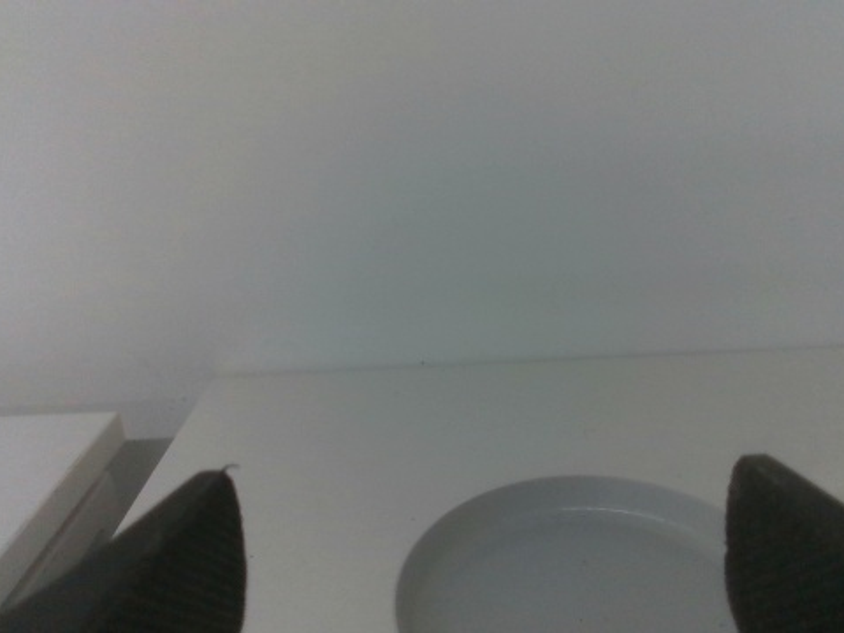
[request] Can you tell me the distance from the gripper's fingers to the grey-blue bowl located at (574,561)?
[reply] 32.3 centimetres.
